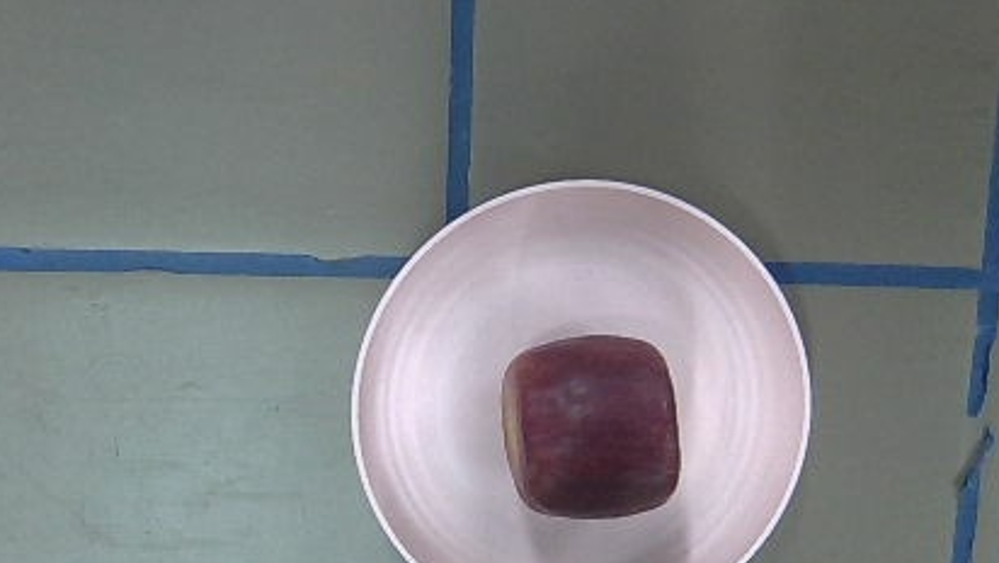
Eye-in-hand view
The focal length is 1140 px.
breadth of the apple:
6.6 cm.
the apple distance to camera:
42.8 cm.
